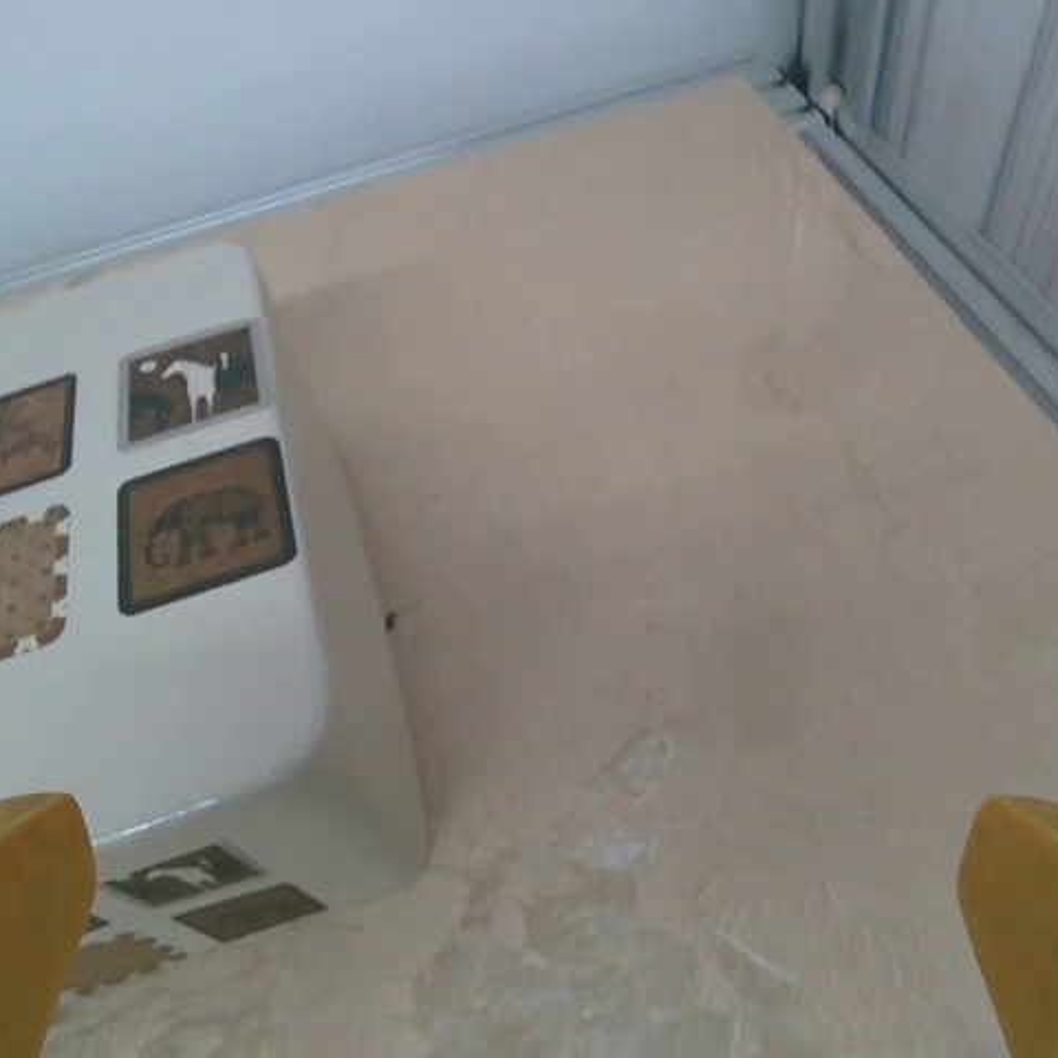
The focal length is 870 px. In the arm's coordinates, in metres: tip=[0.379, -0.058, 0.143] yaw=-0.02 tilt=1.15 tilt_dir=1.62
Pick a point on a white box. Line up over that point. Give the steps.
White box: at (106, 576)
Going straight down, the gripper lands at: (617, 1033)
Offset right in the picture ≈ -0.099 m
Offset up in the picture ≈ 0.075 m
Picture right, in the arm's axes = (cos(yaw), sin(yaw)) = (cos(-0.02), sin(-0.02)) = (1.000, -0.020)
Picture up, in the arm's axes = (-sin(yaw), cos(yaw)) = (0.020, 1.000)
Move = offset right · picture right + offset up · picture up = -0.099 · (1.000, -0.020) + 0.075 · (0.020, 1.000) = (-0.098, 0.077) m
Target = tip + move = (0.379, -0.058) + (-0.098, 0.077) = (0.281, 0.019) m
Length of the move = √((-0.098)² + 0.077²) = 0.125 m
Lined up to begin with (within 0.02 m)? 0.125 ≥ 0.02, so no
